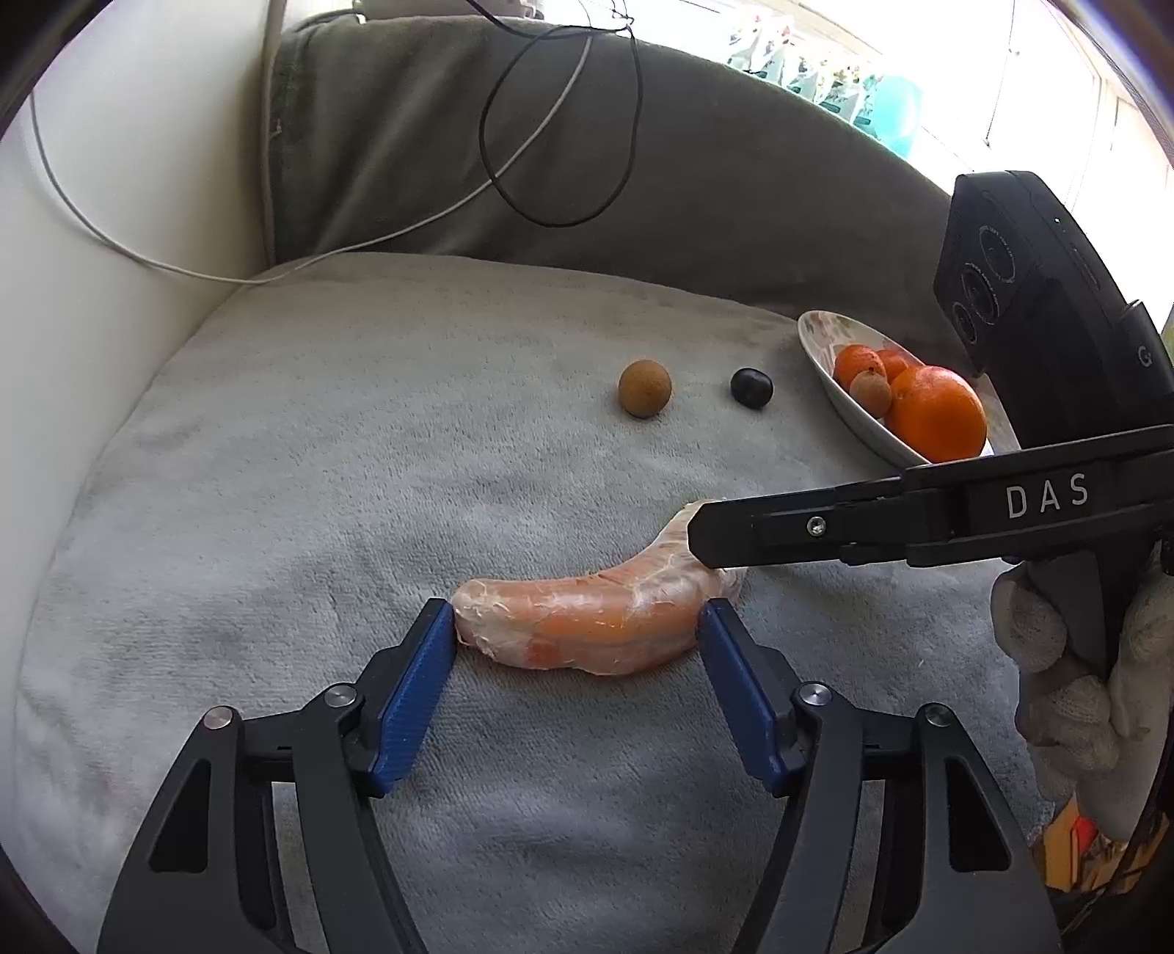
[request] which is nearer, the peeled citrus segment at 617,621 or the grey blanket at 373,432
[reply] That would be the peeled citrus segment.
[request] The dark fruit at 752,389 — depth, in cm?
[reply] 22.3 cm, roughly.
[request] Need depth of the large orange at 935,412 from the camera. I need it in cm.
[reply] The camera is 18.6 cm from the large orange at 935,412.
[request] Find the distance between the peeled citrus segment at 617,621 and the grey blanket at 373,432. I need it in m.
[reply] About 0.120 m, straight-line.
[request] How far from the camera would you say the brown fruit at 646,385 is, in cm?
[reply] Somewhere near 19.9 cm.
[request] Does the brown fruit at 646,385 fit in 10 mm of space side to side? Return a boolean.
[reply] False
